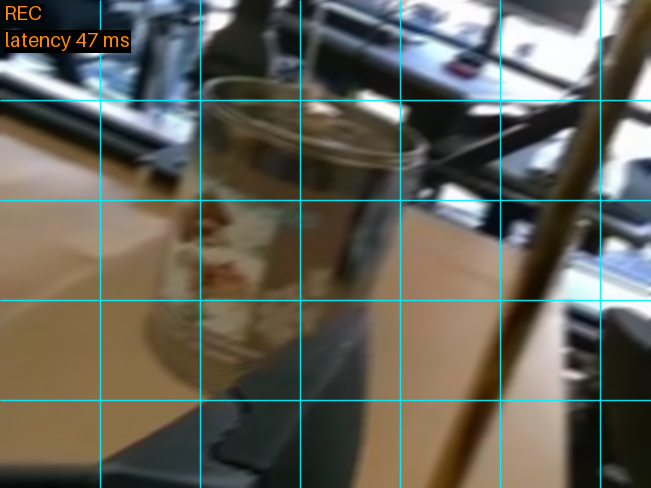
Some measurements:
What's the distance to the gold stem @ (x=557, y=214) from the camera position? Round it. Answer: ~0.10 m
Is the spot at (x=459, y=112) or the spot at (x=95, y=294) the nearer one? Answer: the spot at (x=95, y=294)
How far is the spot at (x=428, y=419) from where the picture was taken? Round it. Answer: ~0.25 m
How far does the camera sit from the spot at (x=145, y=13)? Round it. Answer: ~2.21 m
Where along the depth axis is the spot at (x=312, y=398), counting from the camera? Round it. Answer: ~0.07 m
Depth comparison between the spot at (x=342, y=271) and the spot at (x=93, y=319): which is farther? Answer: the spot at (x=93, y=319)
